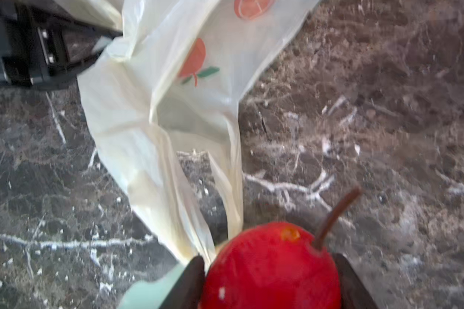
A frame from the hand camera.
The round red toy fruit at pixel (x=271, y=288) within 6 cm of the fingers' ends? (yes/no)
yes
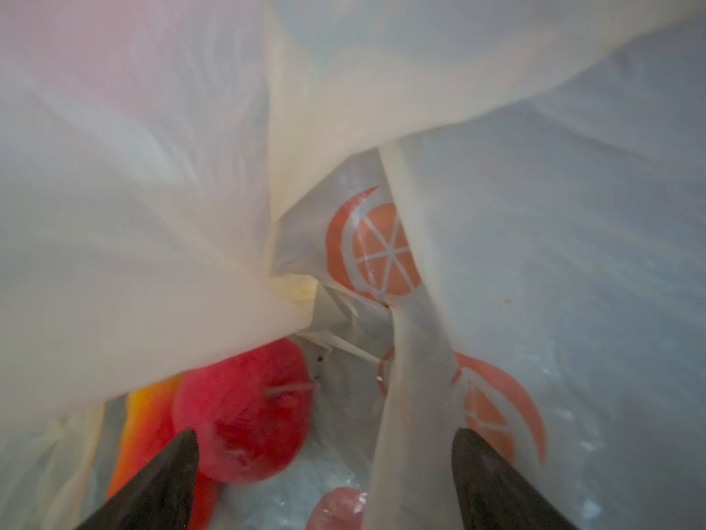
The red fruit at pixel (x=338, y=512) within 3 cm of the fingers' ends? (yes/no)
no
